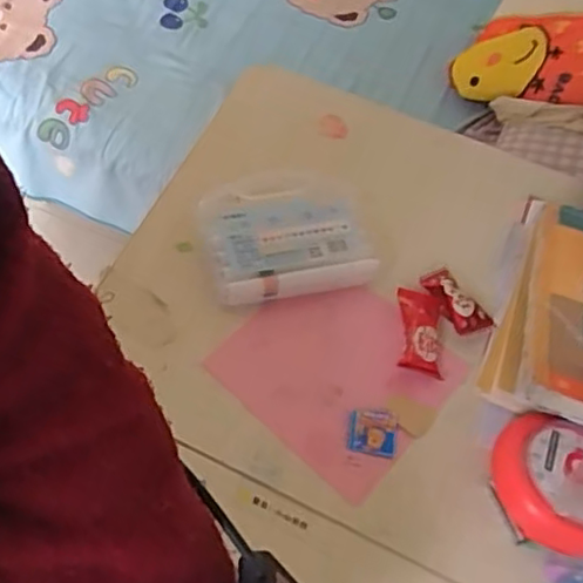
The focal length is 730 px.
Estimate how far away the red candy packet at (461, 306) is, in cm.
59.3
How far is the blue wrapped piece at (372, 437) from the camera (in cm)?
53.2
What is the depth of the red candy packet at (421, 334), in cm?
57.1
